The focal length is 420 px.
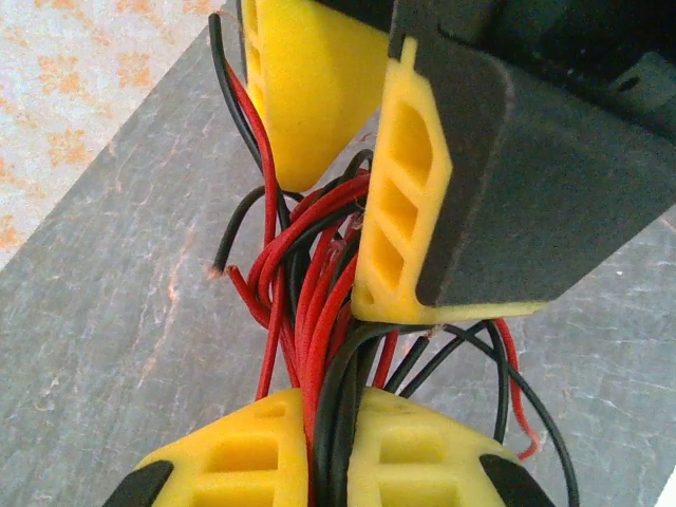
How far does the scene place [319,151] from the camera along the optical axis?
13.7cm

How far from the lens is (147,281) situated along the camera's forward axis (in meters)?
0.46

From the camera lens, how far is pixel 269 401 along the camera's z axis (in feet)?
0.27

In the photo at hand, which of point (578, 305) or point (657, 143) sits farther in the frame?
point (578, 305)

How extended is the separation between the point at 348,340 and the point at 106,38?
0.62 m

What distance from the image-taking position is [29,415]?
44.3cm

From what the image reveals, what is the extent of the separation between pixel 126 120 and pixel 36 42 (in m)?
0.14

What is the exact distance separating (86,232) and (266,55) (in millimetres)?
517

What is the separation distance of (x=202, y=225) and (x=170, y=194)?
0.07 meters

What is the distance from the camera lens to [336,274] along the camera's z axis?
97 mm

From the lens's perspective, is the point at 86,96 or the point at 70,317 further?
the point at 86,96

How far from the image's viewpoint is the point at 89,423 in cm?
41.3

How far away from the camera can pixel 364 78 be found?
0.13 meters

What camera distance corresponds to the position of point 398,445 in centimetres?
6.9

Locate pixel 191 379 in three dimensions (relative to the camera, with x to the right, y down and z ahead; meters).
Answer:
(-0.134, 0.119, 0.394)

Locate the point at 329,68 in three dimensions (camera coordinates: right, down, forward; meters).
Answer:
(-0.001, -0.053, 0.119)

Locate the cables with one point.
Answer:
(305,286)

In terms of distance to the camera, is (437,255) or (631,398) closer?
(437,255)
